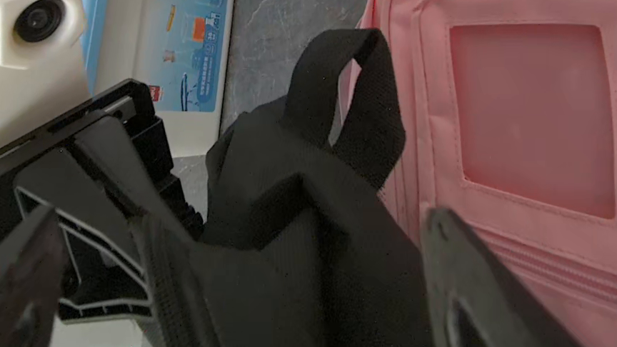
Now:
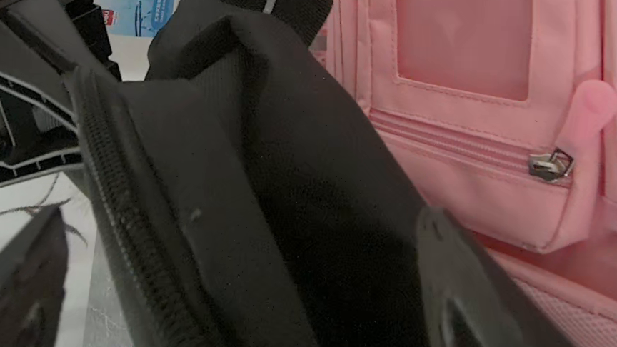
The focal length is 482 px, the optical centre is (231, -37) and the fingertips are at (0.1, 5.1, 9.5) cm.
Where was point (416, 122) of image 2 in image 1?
[488, 233]
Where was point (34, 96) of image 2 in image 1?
[102, 244]
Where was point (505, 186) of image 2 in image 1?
[598, 319]
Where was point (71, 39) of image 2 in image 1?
[135, 172]
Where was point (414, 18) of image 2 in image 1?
[478, 117]
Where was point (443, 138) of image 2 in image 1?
[520, 255]
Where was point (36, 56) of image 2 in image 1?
[103, 196]
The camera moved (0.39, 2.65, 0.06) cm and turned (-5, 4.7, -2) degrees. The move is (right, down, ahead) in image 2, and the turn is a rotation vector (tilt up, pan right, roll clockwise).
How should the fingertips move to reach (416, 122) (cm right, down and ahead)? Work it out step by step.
Same point in image 1: (488, 233)
Lens distortion: small, but non-square pixels can throw off triangulation
Estimated depth ≈ 24.9 cm
Right of the camera ≈ 9.5 cm
Down from the camera ≈ 7.7 cm
From the fingertips = (right, down, depth) − fingertips = (9.5, 7.7, 24.9) − (0.1, 5.1, 9.5) = (9.4, 2.6, 15.4) cm
Between the fingers? no
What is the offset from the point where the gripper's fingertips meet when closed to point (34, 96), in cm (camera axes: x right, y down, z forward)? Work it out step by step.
Same point in image 1: (102, 244)
Lens distortion: small, but non-square pixels can throw off triangulation
Estimated depth ≈ 16.0 cm
Right of the camera ≈ -6.6 cm
Down from the camera ≈ 4.1 cm
From the fingertips = (right, down, depth) − fingertips = (-6.6, 4.1, 16.0) − (0.1, 5.1, 9.5) = (-6.7, -1.0, 6.5) cm
Between the fingers? no
